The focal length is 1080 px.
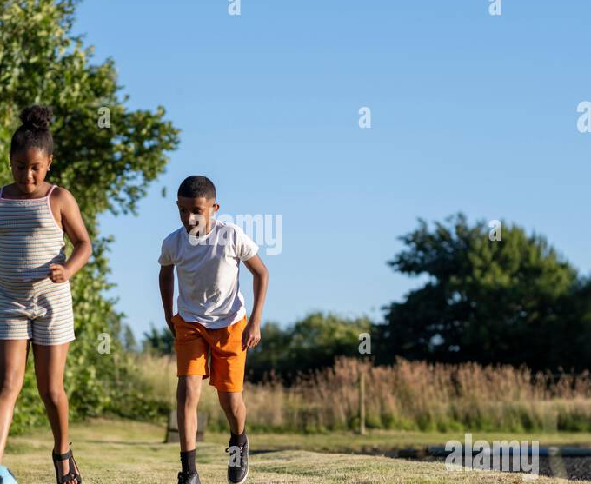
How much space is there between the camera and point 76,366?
15905mm

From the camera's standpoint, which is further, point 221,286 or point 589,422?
point 589,422

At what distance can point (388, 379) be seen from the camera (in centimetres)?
2232

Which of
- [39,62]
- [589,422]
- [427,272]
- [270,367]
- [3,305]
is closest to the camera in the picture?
[3,305]

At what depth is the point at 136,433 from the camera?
19.0 metres

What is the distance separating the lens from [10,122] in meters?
15.6

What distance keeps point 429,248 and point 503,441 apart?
36750 millimetres

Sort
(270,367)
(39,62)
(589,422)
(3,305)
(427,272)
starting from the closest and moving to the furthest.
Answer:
(3,305)
(39,62)
(589,422)
(270,367)
(427,272)

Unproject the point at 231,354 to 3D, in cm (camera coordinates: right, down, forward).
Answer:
(-40, 70, 665)

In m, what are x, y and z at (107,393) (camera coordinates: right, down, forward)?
(-3.16, 2.54, 17.90)

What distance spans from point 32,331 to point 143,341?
106ft

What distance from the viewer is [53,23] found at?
625 inches

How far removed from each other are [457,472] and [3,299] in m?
3.53

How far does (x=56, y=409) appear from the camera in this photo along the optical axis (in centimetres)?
595

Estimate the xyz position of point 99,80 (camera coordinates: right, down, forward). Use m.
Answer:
(-3.12, -2.57, 17.04)

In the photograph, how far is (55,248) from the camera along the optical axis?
19.2ft

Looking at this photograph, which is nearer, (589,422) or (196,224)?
(196,224)

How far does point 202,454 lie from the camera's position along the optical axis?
11736 millimetres

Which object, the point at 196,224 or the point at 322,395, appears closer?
the point at 196,224

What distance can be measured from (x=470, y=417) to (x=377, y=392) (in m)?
1.93

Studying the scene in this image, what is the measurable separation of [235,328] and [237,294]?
0.23 meters

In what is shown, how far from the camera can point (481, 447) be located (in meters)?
16.6

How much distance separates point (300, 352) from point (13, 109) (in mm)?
30169
